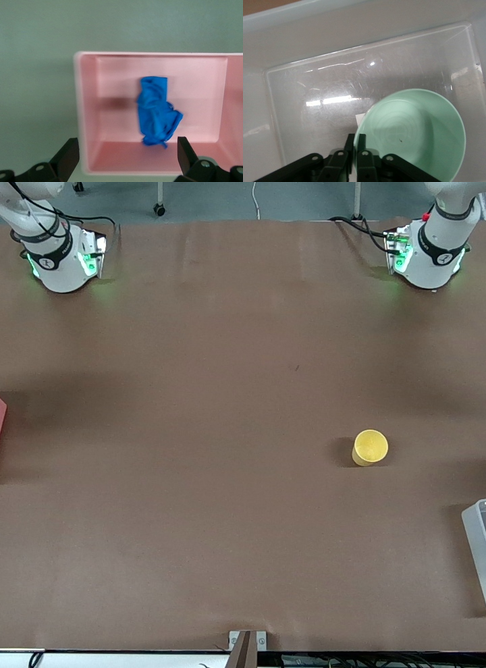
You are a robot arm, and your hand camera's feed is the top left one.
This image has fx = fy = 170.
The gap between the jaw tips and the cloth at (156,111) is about 18.1 centimetres.
